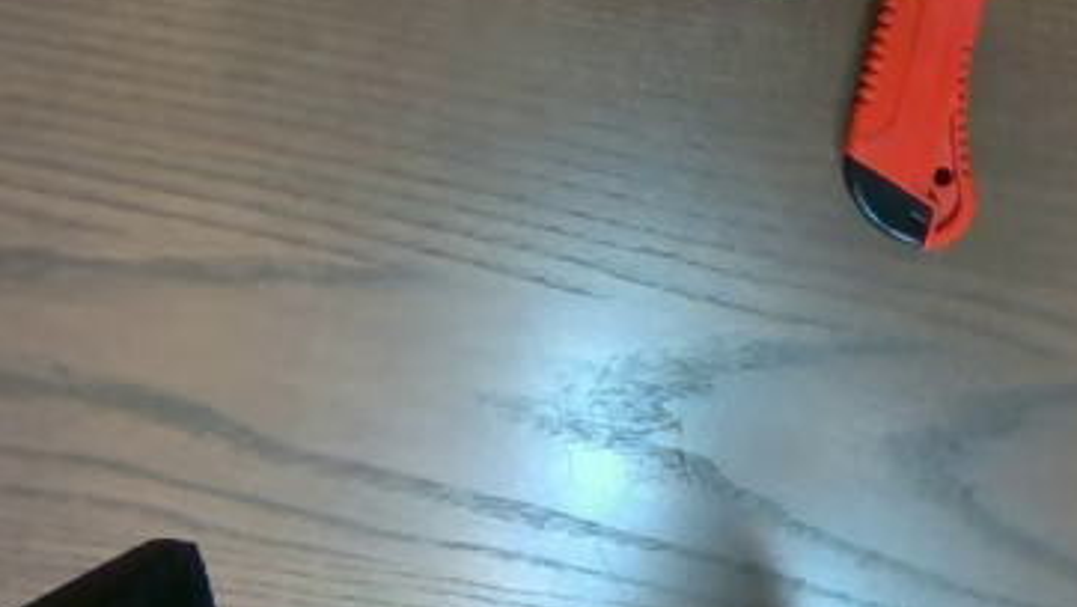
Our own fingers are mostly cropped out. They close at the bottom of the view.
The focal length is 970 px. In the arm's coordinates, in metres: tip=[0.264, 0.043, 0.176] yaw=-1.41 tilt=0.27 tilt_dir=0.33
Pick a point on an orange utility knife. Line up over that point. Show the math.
Orange utility knife: at (908, 147)
Going straight down, the gripper lands at: (672, 249)
Error right in the picture ≈ 0.062 m
Error up in the picture ≈ 0.032 m
Picture right, in the arm's axes = (cos(yaw), sin(yaw)) = (cos(-1.41), sin(-1.41)) = (0.160, -0.987)
Picture up, in the arm's axes = (-sin(yaw), cos(yaw)) = (0.987, 0.160)
Move = error right × picture right + error up × picture up = 0.062 × (0.160, -0.987) + 0.032 × (0.987, 0.160) = (0.042, -0.056) m
New position = tip + move = (0.264, 0.043) + (0.042, -0.056) = (0.306, -0.013) m
Distance to move = √(0.042² + (-0.056)²) = 0.070 m
Lined up before moving (within 0.02 m)? 0.070 ≥ 0.02, so no
